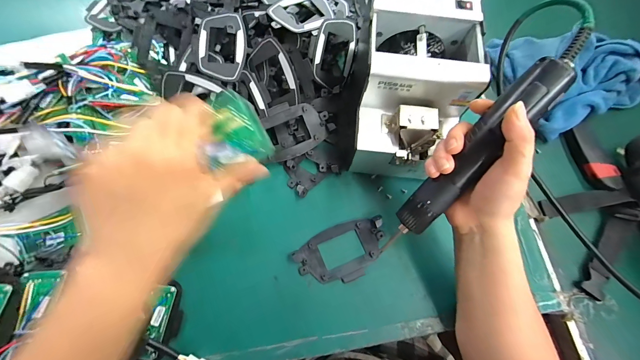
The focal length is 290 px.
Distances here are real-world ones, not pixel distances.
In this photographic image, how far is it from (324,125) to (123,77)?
27.9 centimetres

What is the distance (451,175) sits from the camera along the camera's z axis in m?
0.274

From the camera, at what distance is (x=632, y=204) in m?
0.384

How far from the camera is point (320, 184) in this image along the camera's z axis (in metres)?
0.394

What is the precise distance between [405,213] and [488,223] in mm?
74

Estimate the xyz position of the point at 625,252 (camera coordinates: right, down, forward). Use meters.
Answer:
(0.406, 0.097, 0.383)

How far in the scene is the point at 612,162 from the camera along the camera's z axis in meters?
0.415

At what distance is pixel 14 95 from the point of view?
0.329 meters

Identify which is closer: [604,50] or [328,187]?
[328,187]

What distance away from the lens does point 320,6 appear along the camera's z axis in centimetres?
42.6

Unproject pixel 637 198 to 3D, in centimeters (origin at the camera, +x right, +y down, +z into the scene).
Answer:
(44.1, 2.6, 40.0)

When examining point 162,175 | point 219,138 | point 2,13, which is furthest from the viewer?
point 2,13

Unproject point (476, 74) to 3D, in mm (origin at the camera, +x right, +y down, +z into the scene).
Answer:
(160, -108, 295)

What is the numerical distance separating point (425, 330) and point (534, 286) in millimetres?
156

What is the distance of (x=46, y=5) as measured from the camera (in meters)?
0.660

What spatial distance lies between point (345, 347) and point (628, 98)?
1.892 feet

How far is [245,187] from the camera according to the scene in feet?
1.266

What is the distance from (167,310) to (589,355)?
507mm

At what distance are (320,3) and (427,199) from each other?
0.335 m

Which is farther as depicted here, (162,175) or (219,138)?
(219,138)

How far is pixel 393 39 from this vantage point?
0.356 m

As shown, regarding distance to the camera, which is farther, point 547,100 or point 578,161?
point 578,161

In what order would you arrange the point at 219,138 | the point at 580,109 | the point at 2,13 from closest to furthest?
the point at 219,138, the point at 580,109, the point at 2,13
